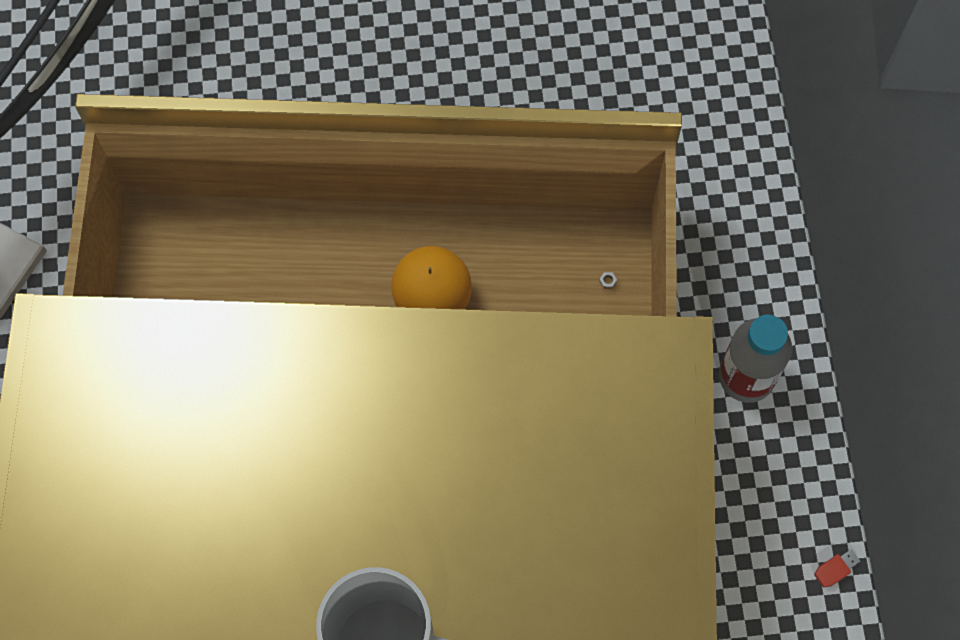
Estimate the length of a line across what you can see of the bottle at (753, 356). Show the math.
Physical size ≈ 4.7 cm
Endpoints: (729, 345), (782, 371)
Size in the image = √((782 − 729)² + (371 − 345)²) = 59 px
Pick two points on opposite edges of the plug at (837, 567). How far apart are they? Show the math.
Physical size ≈ 3.7 cm
Endpoints: (819, 580), (855, 555)
Size in the image = √((855 − 819)² + (580 − 555)²) = 44 px
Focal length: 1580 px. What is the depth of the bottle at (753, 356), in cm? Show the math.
Depth = focal length × physical size / size in the image = 1580 × 4.7 / 59 = 125.9 cm
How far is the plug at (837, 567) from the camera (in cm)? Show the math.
Depth = focal length × physical size / size in the image = 1580 × 3.7 / 44 = 132.9 cm
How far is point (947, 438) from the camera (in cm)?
214.6
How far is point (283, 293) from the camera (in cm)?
135.9
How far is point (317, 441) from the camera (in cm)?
114.5
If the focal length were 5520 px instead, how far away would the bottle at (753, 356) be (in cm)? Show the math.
Depth = focal length × physical size / size in the image = 5520 × 4.7 / 59 = 439.7 cm
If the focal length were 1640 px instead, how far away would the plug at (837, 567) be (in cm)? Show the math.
Depth = focal length × physical size / size in the image = 1640 × 3.7 / 44 = 137.9 cm
